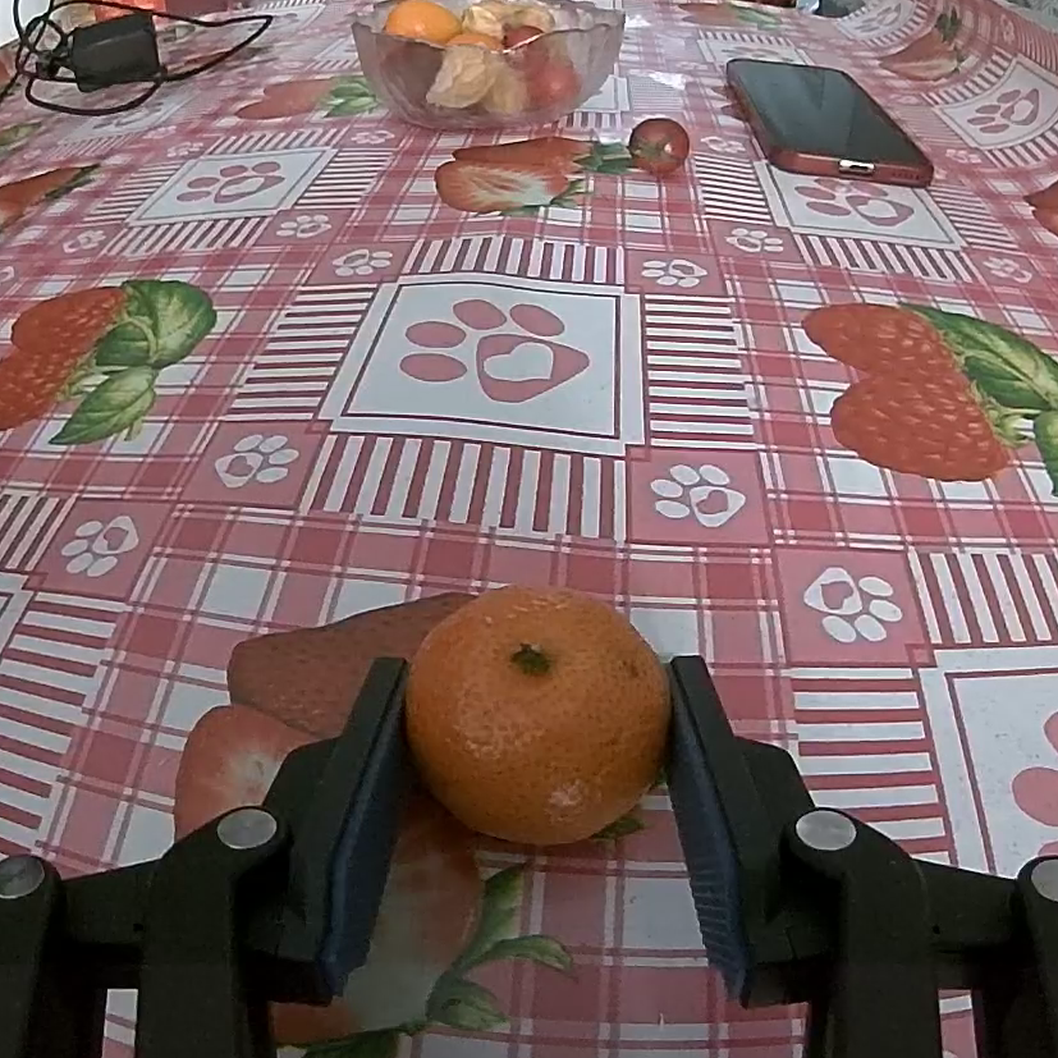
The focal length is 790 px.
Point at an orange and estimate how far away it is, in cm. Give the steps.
Position in the image: (535, 702)
Endpoints: (406, 716), (668, 716)
Span in the image = 668 - 406 = 262 px
True span ≈ 3.5 cm
Distance from the camera = focal length × true span / span in the image = 790 × 3.5 / 262 = 10.6 cm
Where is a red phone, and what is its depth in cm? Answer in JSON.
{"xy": [820, 126], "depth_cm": 31.9}
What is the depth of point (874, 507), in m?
0.16
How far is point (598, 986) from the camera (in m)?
0.09
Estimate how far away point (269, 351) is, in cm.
20.4
